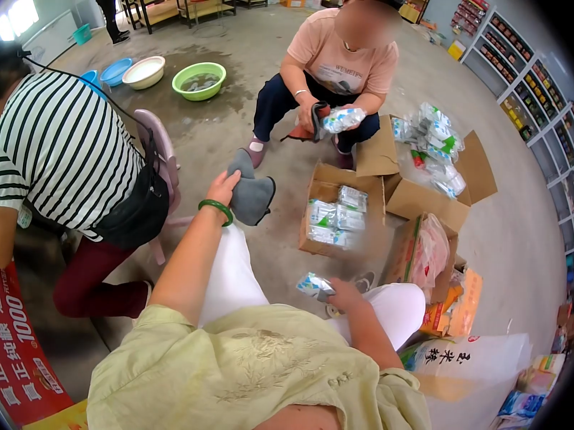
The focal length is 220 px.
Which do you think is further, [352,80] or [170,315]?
[352,80]

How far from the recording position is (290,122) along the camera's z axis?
1.259 m

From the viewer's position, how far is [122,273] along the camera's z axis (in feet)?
2.508

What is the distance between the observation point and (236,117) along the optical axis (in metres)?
1.133

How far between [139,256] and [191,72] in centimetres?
116.1

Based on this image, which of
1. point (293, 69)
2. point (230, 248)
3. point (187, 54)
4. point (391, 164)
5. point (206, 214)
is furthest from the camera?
point (187, 54)

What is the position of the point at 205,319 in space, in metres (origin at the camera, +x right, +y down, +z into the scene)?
(-0.171, 0.227, 0.415)

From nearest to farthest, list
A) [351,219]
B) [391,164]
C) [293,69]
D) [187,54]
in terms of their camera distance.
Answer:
[293,69], [391,164], [351,219], [187,54]

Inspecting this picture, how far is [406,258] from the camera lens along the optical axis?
80.6 centimetres

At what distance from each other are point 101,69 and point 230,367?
2.390 m

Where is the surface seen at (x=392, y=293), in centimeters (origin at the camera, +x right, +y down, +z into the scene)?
(27.9, 20.1, 50.4)

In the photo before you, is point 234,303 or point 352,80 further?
point 352,80

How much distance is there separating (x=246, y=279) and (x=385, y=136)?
922mm

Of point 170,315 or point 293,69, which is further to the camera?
point 293,69

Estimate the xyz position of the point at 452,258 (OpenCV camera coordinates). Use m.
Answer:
(0.811, 0.208, 0.835)

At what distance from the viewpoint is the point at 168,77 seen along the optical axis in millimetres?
1199

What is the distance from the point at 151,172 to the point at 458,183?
1.331 m

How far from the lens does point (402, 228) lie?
1003 millimetres

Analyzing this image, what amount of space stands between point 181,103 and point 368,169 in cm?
116.1

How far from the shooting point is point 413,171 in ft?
2.865

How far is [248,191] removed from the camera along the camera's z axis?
1.619 ft

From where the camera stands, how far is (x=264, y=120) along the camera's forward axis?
0.873m

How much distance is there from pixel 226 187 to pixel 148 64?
1.453 metres
